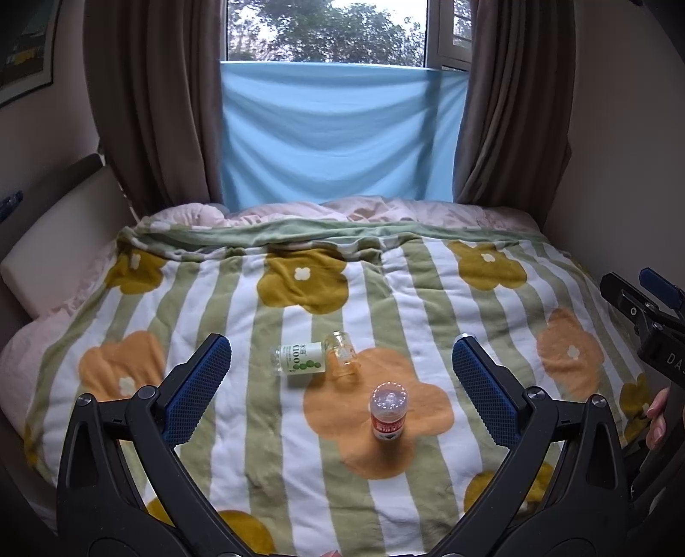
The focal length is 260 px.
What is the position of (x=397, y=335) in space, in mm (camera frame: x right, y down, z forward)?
(123, 157, 582)

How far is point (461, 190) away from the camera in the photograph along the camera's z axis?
1.051m

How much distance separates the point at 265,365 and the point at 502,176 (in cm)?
116.8

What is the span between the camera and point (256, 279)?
2.231 ft

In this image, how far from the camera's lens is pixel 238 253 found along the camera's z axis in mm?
732

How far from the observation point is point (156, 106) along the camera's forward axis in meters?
0.621

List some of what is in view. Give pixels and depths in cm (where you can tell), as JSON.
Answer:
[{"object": "flowered blanket", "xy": [411, 300], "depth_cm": 65.0}, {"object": "red-labelled bottle", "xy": [388, 410], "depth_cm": 34.6}, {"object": "small clear cup", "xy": [341, 354]}, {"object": "green-labelled bottle", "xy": [299, 359], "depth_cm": 47.5}, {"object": "headboard", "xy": [56, 232]}]

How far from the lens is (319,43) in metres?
0.805

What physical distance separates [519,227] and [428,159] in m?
0.523

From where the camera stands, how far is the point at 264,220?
815mm

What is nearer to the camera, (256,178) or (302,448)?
(302,448)

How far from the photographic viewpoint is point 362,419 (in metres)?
0.430

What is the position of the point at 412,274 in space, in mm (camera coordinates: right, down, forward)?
(187, 21, 714)

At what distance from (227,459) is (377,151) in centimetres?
116.7

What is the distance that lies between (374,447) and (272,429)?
18.8 cm

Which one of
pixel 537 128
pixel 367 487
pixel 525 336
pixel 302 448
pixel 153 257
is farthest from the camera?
pixel 537 128

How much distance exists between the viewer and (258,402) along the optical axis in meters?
0.443

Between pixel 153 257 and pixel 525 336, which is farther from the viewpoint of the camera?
pixel 153 257
